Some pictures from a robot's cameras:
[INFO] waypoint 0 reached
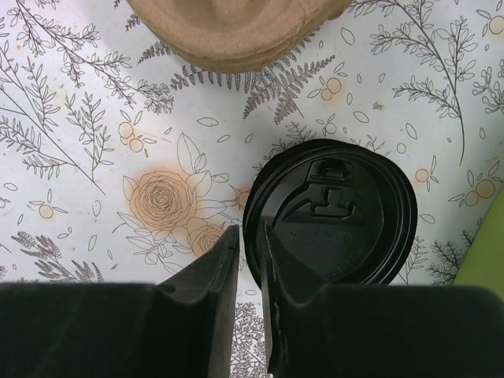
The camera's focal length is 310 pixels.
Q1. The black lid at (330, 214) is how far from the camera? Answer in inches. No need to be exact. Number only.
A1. 7

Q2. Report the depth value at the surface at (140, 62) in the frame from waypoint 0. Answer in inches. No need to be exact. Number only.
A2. 7

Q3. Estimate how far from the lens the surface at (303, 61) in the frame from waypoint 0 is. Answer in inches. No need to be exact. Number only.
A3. 7

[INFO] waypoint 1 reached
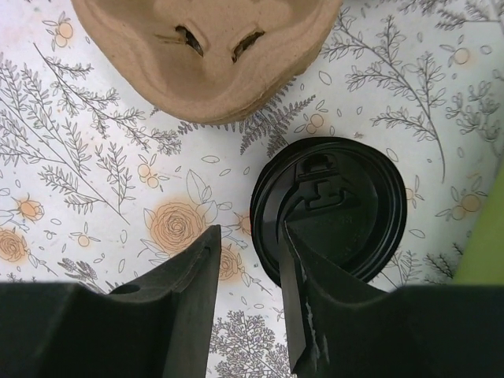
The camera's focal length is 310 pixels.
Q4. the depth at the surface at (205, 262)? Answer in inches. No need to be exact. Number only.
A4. 4

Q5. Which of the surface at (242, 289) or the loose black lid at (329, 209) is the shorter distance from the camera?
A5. loose black lid at (329, 209)

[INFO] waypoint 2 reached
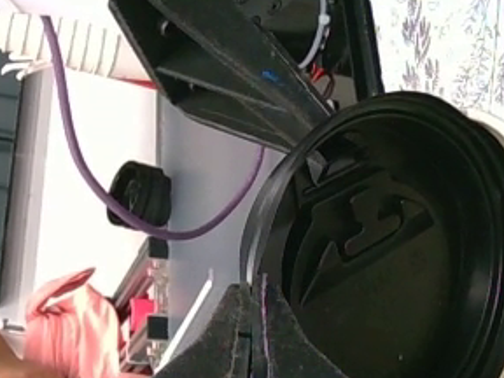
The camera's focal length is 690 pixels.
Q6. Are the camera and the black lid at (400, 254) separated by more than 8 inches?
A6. no

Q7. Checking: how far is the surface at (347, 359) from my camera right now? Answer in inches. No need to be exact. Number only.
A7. 6

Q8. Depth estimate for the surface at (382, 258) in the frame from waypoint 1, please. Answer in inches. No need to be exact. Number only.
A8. 7

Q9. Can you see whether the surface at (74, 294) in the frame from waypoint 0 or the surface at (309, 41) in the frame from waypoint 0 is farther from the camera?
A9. surface at (309, 41) in the frame from waypoint 0

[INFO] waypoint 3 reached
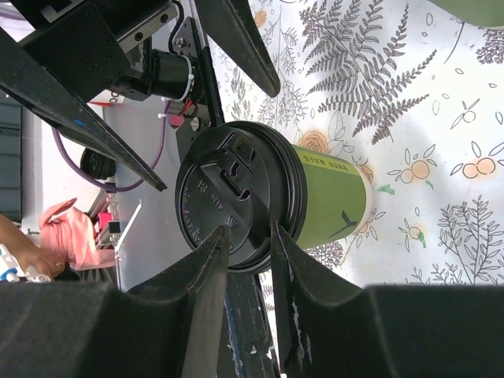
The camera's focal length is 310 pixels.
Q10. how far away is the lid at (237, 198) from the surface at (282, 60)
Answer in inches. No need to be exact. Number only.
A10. 8

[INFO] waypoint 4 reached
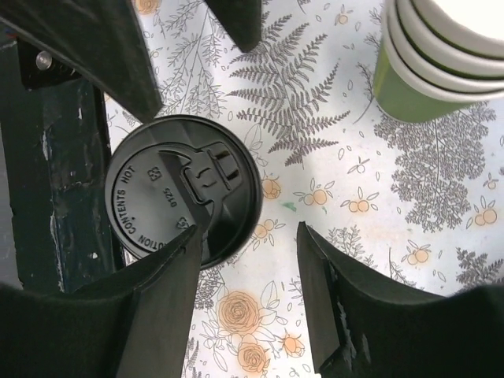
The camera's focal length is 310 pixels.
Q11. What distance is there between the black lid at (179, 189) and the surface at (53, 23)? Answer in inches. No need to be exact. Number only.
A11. 4

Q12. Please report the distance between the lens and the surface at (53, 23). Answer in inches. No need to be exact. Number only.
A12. 4

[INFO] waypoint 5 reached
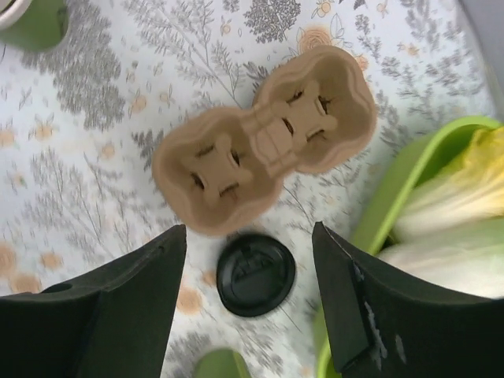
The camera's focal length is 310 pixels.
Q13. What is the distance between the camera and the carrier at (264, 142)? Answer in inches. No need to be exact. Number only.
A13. 11

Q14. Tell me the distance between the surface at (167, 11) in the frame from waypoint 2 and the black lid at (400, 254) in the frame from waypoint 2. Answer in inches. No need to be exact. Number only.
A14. 3

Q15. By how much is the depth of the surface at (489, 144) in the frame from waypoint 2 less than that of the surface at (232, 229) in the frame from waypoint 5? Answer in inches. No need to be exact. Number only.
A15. 5

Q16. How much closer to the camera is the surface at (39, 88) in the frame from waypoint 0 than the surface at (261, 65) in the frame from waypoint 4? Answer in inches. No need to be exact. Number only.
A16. 4

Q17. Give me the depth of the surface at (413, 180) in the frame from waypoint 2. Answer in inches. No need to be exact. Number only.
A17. 7

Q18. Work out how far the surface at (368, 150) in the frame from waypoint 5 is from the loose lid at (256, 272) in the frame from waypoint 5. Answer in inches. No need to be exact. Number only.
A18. 8

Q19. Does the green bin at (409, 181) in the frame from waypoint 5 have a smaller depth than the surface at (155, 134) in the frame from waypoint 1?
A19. no

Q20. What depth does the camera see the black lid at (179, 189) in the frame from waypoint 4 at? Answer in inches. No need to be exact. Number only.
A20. 7

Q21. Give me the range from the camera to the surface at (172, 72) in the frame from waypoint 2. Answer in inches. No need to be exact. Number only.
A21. 8

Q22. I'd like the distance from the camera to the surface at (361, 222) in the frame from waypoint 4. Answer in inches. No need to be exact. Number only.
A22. 10

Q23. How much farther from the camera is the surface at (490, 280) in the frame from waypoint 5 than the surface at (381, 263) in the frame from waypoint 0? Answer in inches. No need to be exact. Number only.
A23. 3

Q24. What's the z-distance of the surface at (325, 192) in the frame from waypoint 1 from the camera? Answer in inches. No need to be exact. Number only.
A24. 7

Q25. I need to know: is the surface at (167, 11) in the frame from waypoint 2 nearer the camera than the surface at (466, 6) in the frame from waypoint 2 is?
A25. yes

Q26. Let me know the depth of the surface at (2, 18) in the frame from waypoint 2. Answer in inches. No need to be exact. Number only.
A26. 31

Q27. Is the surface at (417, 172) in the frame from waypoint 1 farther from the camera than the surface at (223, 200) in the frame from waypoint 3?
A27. yes

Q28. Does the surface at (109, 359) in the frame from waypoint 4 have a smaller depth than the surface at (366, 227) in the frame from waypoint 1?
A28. yes

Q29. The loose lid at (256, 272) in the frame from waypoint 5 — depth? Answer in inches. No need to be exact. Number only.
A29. 14

